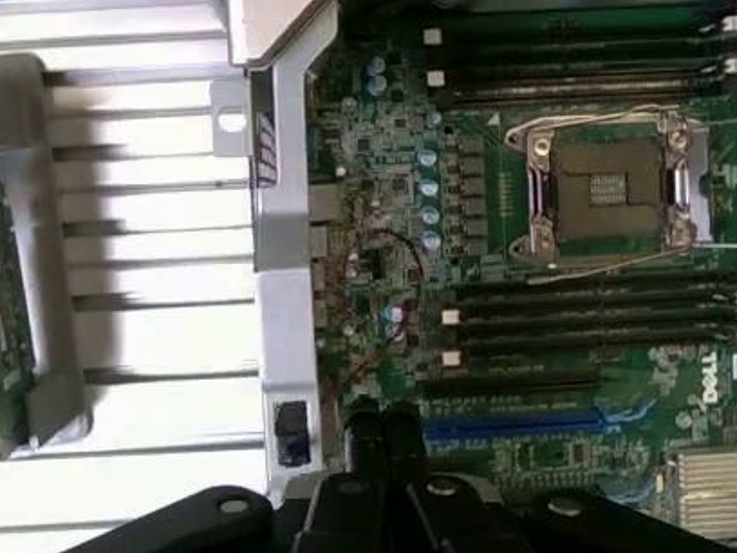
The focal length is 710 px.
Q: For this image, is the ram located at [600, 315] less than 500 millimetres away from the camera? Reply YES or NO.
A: YES
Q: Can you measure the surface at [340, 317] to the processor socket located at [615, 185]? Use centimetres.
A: Just about 15.3 centimetres.
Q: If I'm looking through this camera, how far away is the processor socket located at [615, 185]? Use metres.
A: The depth is 0.363 metres.
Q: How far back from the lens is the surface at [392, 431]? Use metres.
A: It's roughly 0.145 metres from the lens.
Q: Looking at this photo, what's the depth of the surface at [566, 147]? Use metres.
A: It's about 0.359 metres away.
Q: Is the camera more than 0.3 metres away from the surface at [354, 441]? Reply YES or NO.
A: NO
